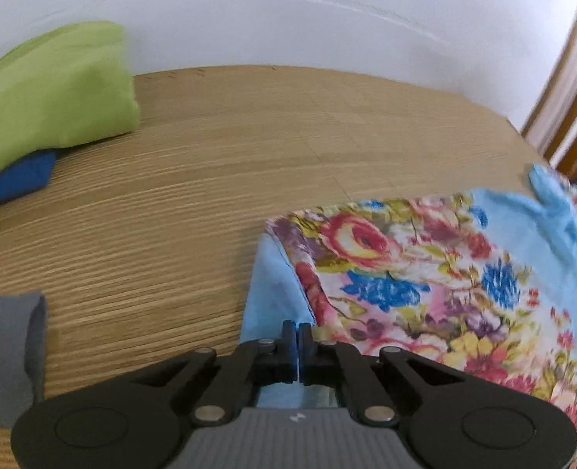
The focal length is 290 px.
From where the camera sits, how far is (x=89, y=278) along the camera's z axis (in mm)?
168

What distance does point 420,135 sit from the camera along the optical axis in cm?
41.6

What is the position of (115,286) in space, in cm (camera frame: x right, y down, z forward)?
(-11.7, 3.3, 16.8)

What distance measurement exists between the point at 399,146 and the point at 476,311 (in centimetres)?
24.9

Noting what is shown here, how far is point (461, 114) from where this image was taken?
59.4cm

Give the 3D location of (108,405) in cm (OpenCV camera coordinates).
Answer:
(-4.4, 4.0, 5.0)

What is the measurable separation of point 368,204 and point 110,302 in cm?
23.0

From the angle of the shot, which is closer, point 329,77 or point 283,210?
point 283,210

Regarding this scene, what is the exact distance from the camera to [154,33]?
0.364 metres

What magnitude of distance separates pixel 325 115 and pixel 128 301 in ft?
1.124

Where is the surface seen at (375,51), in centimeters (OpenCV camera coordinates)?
(19.6, -42.8, 55.1)

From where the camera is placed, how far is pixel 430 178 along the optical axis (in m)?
0.328

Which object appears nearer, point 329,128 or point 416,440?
point 416,440

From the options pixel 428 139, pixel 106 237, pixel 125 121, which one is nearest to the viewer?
pixel 106 237

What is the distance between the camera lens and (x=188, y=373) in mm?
71

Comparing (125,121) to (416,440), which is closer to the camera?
(416,440)

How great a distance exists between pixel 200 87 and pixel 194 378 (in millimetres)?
436

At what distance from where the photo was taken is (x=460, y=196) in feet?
1.030

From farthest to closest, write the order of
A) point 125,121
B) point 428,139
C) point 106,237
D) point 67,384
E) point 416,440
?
1. point 428,139
2. point 125,121
3. point 106,237
4. point 67,384
5. point 416,440

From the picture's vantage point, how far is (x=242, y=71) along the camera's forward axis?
46.5 centimetres

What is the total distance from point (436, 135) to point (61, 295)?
0.543 metres

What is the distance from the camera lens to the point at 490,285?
8.86 inches

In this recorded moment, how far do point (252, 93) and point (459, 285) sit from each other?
373mm
